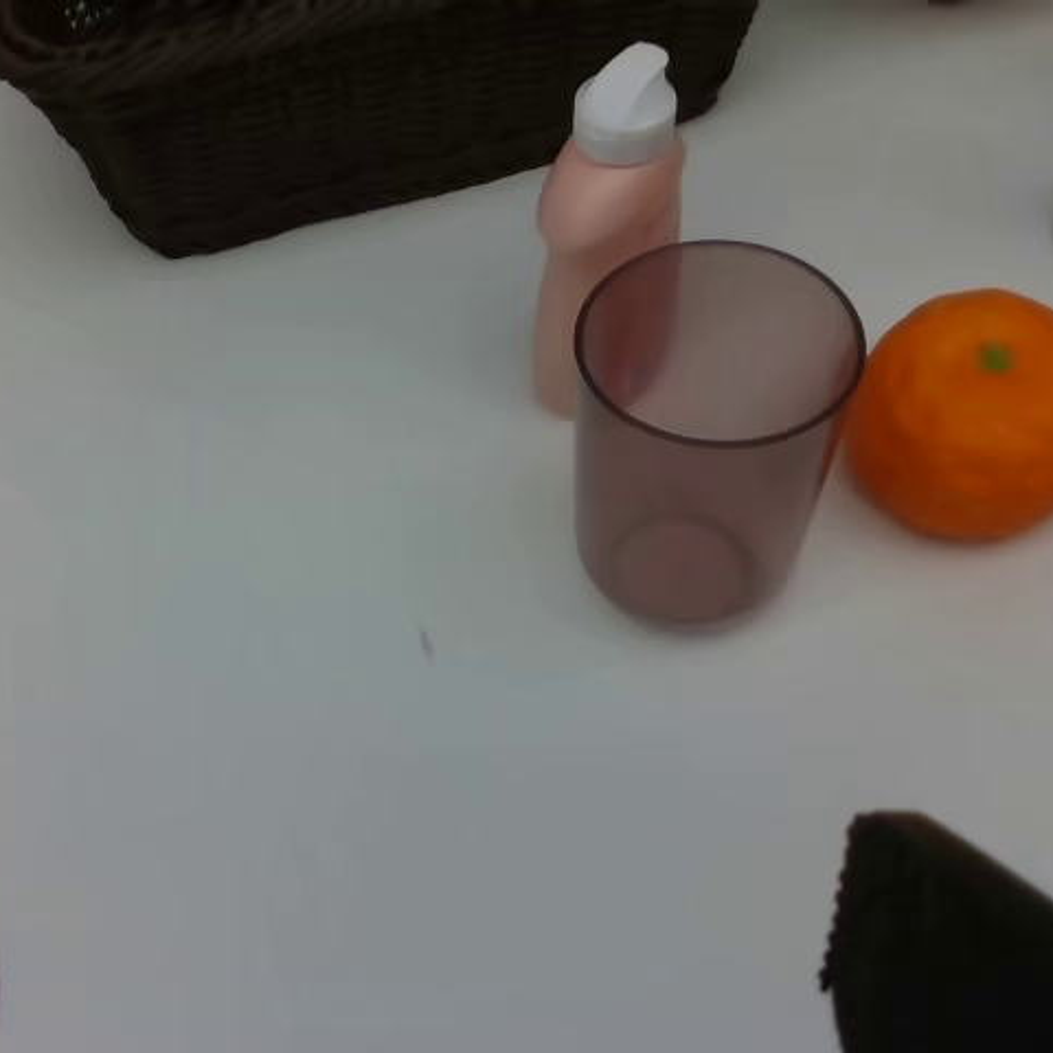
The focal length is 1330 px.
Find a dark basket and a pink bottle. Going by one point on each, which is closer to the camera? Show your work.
Dark basket: pixel (367, 112), depth ≈ 47.7 cm
Pink bottle: pixel (608, 220), depth ≈ 38.8 cm
Comparison: 38.8 < 47.7
Closer: pink bottle
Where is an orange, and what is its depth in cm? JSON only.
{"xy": [964, 415], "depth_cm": 38.2}
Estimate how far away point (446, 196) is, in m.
0.52
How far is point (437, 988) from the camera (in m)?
0.34
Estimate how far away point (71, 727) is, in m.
0.40
